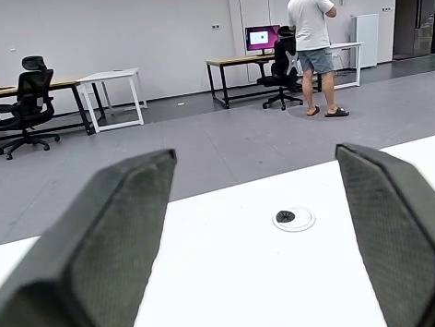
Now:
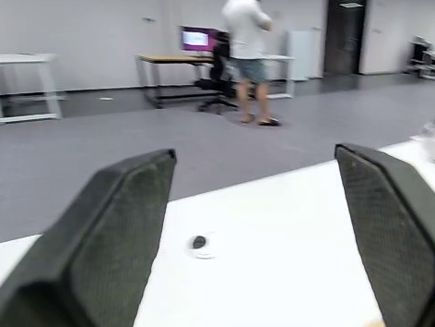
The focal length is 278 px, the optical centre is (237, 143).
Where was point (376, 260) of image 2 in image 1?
on the gripper
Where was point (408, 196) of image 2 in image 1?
on the gripper
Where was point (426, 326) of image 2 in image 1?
on the gripper
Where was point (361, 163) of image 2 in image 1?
on the gripper
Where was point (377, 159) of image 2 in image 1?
on the gripper
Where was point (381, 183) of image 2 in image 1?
on the gripper
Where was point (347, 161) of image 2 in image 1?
on the gripper
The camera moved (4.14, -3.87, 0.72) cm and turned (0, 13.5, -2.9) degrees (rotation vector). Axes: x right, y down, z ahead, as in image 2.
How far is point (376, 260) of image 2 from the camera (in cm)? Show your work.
In image 1: it moves with the camera, so can't triangulate
Depth ≈ 7.3 cm
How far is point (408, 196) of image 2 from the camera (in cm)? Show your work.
In image 1: it moves with the camera, so can't triangulate
Depth ≈ 6.3 cm
